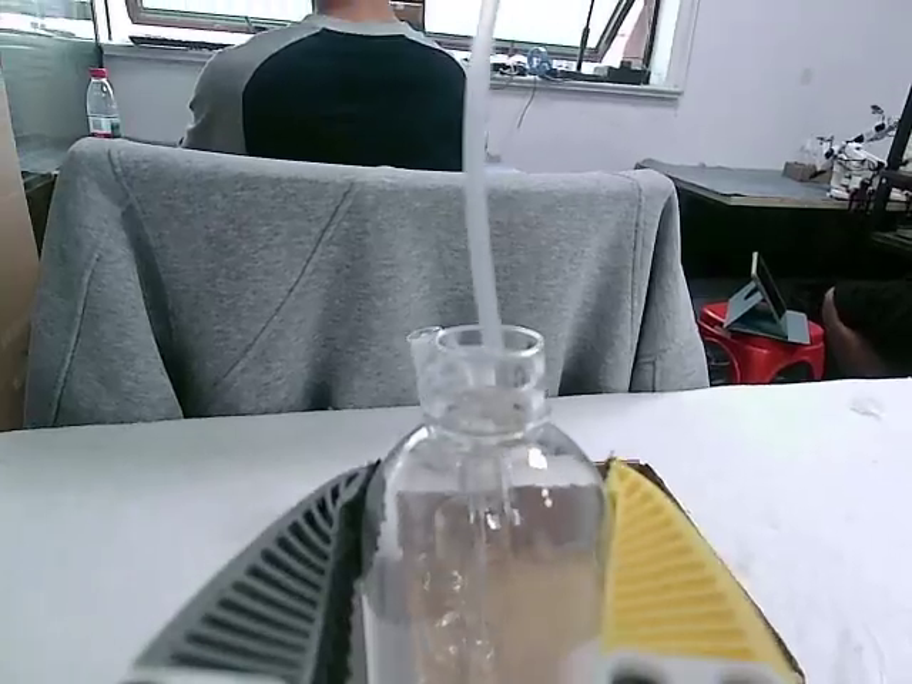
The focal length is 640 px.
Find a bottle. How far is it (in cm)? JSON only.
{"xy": [486, 545], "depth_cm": 10.0}
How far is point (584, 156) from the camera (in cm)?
228.8
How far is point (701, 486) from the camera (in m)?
0.434
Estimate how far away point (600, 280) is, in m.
0.540
